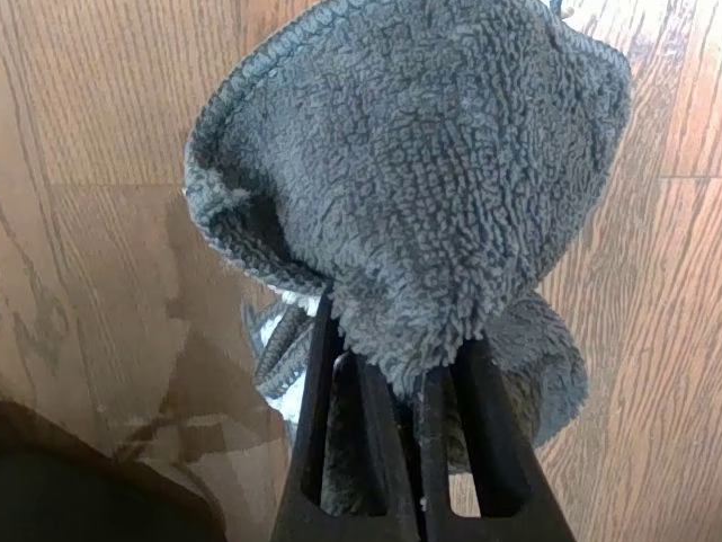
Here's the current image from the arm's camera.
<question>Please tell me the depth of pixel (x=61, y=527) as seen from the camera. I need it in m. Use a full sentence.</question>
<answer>The camera sees pixel (x=61, y=527) at a depth of 0.450 meters.</answer>
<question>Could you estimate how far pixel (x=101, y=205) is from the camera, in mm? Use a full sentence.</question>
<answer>The depth of pixel (x=101, y=205) is 458 millimeters.</answer>
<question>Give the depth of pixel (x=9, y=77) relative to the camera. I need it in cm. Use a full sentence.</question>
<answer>Along the camera's viewing axis, pixel (x=9, y=77) is 42.2 centimeters out.</answer>
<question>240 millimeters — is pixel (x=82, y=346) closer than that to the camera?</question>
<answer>No.</answer>
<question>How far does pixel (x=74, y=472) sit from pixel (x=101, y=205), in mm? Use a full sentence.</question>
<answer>distance from pixel (x=101, y=205) to pixel (x=74, y=472) is roughly 206 millimeters</answer>
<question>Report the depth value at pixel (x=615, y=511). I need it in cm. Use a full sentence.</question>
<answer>The estimated depth of pixel (x=615, y=511) from the camera is 58.6 centimeters.</answer>
